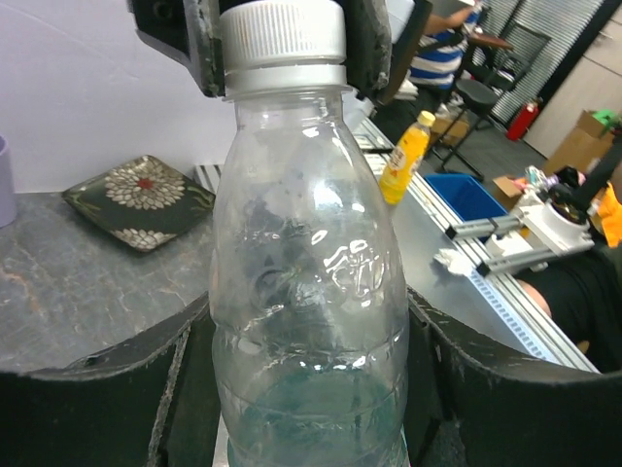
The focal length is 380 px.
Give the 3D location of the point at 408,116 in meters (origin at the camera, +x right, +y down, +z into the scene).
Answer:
(0.365, -0.471, 1.509)

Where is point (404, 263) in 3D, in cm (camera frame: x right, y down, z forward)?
(17.8, 5.8, 77.3)

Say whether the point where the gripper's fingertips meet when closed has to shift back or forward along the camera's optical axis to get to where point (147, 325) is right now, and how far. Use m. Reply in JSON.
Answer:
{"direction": "forward", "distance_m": 0.375}

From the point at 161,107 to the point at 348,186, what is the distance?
69.4 centimetres

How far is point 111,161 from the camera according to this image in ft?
2.33

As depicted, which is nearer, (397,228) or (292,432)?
(292,432)

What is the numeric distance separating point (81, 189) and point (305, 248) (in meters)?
0.68

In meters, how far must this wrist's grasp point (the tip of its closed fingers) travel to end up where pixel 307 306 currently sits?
0.06

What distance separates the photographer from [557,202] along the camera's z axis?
0.94 m

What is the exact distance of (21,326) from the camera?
47.4 centimetres

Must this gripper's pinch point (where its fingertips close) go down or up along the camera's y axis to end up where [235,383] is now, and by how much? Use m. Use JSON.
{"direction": "down", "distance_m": 0.018}

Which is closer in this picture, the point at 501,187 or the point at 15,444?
the point at 15,444

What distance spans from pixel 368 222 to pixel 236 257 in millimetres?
33

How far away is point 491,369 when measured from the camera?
0.06m

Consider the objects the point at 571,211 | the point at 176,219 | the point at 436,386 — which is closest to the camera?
the point at 436,386

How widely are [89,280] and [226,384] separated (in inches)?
21.48

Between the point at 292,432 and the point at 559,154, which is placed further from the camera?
the point at 559,154

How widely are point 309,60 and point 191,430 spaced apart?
87mm

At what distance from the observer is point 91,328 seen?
0.50m

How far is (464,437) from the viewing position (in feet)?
0.22

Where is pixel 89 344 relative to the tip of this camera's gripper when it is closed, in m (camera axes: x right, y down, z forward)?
(-0.289, 0.122, 0.333)

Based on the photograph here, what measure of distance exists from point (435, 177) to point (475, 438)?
182.0 centimetres

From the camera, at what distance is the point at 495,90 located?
9.448 ft

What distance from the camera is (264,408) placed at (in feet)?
0.30

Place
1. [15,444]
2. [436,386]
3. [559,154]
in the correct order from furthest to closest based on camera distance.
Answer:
[559,154] → [436,386] → [15,444]

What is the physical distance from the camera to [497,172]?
303.0 cm

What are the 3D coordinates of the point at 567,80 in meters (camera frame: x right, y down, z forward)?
(2.275, -1.404, 3.420)
